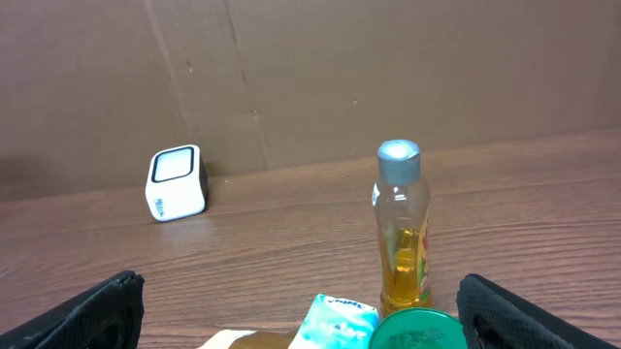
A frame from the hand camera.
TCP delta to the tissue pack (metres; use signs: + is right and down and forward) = +0.018, +0.122, +0.088
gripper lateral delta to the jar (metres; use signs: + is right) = +0.066
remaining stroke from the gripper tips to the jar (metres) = 0.062
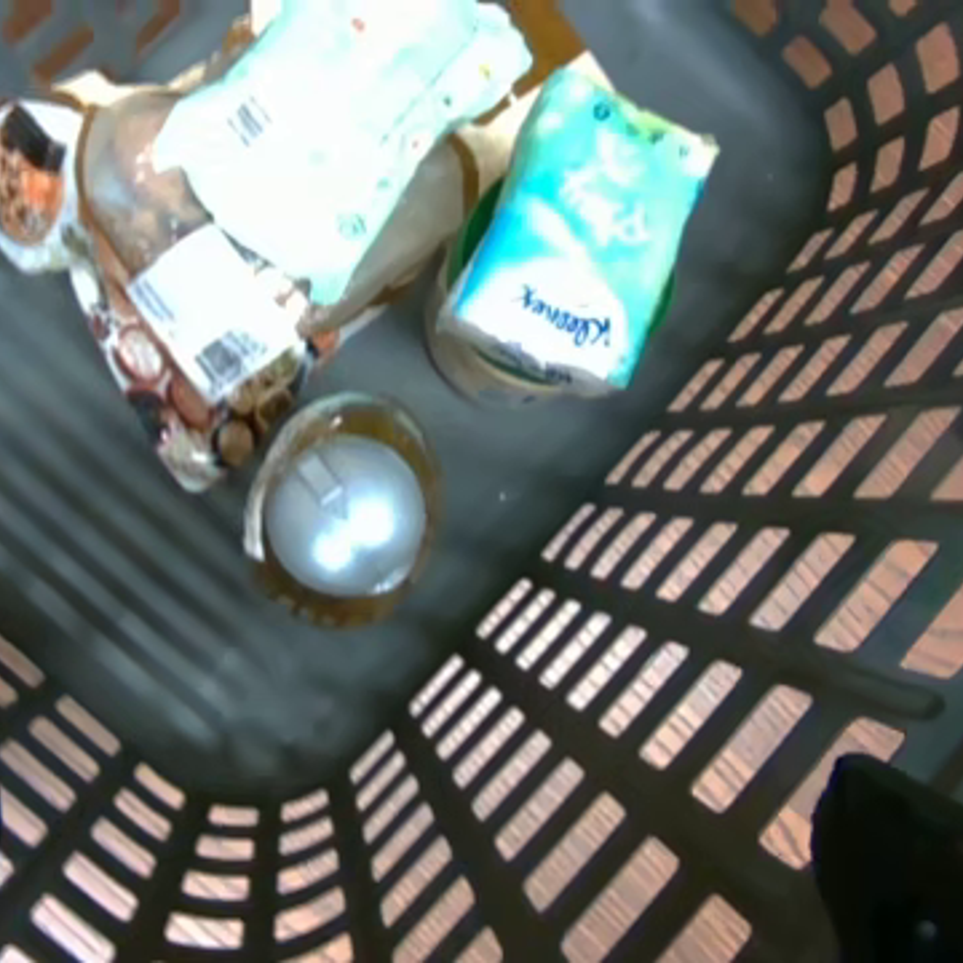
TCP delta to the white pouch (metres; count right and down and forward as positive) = -0.018, -0.057, +0.236
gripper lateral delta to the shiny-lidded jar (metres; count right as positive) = -0.011
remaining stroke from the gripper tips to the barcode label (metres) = 0.217
